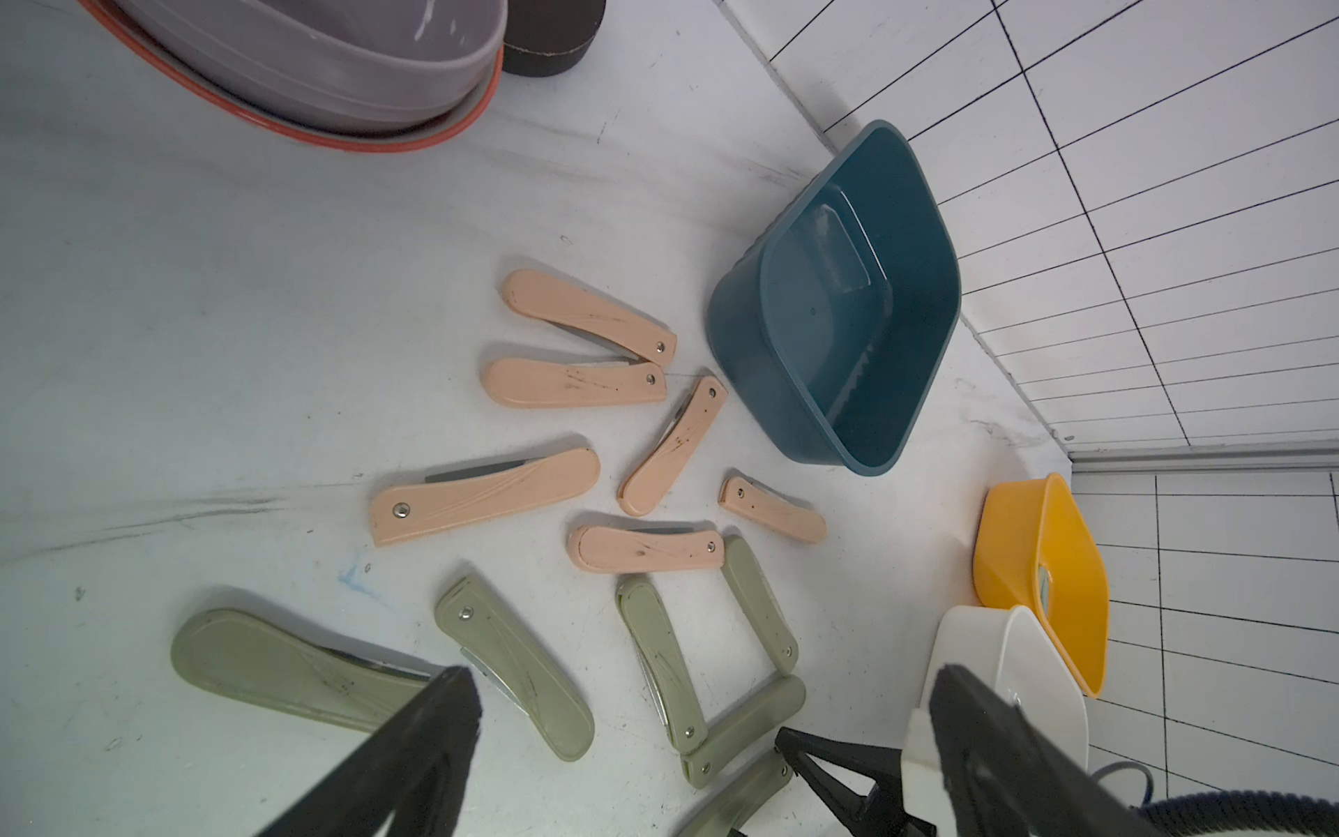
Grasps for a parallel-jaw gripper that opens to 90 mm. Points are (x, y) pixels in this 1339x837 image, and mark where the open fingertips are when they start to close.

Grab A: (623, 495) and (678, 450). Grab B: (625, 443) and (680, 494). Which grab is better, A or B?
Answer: B

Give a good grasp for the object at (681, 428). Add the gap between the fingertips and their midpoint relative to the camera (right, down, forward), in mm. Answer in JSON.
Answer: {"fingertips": [[654, 417], [695, 463]], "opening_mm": 38, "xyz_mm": [-10, 12, 283]}

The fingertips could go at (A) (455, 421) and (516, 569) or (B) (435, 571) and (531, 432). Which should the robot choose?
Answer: A

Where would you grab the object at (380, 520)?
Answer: [[489, 445], [506, 541]]

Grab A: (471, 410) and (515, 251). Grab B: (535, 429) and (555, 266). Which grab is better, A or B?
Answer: B

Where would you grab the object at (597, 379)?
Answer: [[570, 428], [600, 289]]

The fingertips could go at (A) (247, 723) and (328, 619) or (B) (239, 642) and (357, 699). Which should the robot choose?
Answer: A

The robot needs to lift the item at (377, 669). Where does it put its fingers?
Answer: [[255, 741], [343, 609]]

